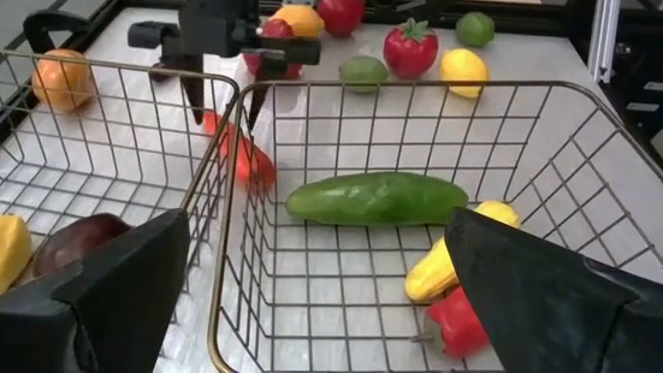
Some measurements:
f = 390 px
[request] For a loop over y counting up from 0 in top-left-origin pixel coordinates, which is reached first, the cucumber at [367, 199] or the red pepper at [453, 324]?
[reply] the cucumber
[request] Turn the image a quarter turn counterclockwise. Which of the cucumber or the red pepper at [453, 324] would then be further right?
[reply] the red pepper
